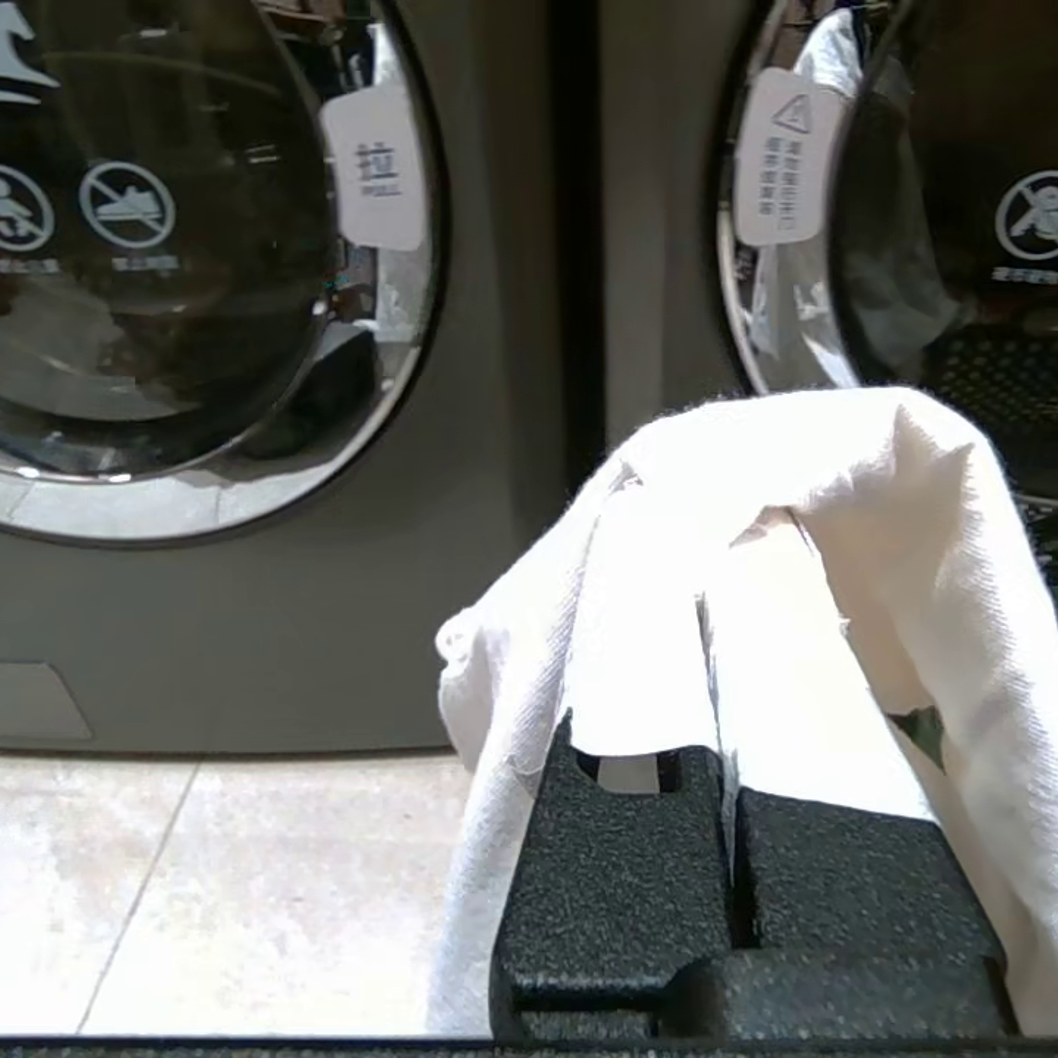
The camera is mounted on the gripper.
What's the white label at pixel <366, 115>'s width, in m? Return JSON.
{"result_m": 0.053}

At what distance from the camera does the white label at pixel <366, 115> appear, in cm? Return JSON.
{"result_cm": 56.4}

